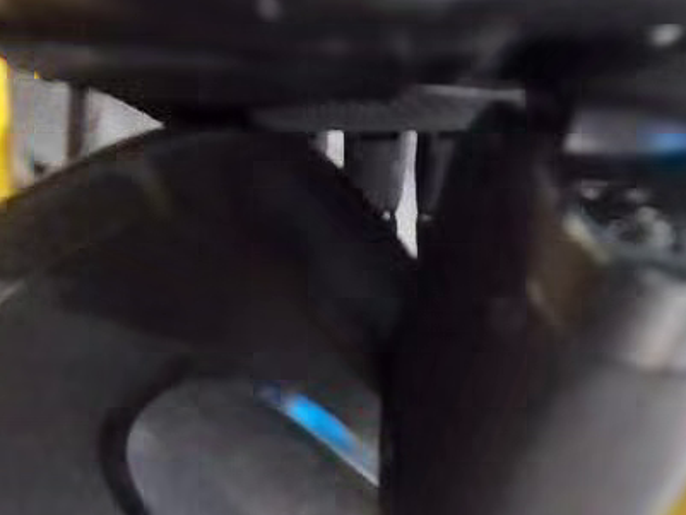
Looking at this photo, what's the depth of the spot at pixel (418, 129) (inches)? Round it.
~3 inches

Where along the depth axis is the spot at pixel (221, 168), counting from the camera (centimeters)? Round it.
~8 centimeters

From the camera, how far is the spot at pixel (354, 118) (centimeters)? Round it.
~7 centimeters

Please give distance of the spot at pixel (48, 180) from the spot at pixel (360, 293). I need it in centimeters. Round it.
~5 centimeters

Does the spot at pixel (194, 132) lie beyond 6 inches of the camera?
No

